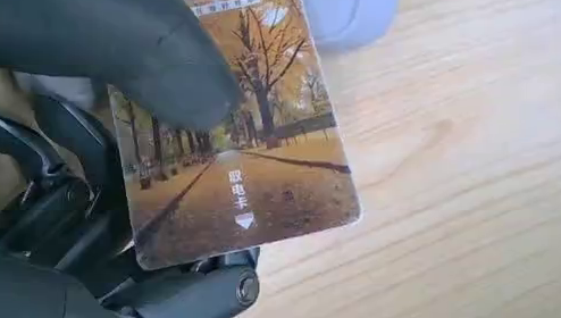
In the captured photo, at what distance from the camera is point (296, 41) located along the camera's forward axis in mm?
129

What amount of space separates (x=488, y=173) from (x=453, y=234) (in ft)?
0.099

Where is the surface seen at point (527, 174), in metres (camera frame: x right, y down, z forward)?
(0.108, 0.007, 0.230)

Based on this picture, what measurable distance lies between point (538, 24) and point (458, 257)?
10.2 centimetres

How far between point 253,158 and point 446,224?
127 mm

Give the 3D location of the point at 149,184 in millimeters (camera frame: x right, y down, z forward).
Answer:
(-32, 6, 118)

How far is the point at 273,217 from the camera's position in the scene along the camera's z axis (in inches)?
4.69

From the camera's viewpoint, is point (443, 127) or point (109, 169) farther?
point (443, 127)

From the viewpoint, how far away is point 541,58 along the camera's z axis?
0.718ft

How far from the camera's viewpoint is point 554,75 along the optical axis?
0.735 feet

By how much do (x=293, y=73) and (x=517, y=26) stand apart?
12.8 cm

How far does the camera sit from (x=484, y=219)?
226 millimetres

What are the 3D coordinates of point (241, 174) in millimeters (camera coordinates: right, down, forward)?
(-10, 4, 120)

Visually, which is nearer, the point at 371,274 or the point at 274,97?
the point at 274,97

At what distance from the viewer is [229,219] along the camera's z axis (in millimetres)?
118

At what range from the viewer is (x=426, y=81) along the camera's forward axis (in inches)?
7.82

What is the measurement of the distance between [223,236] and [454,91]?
0.128m

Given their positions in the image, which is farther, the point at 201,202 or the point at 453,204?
the point at 453,204

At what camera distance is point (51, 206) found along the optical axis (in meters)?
0.136

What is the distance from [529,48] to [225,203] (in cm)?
16.0

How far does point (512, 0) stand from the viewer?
20.7cm
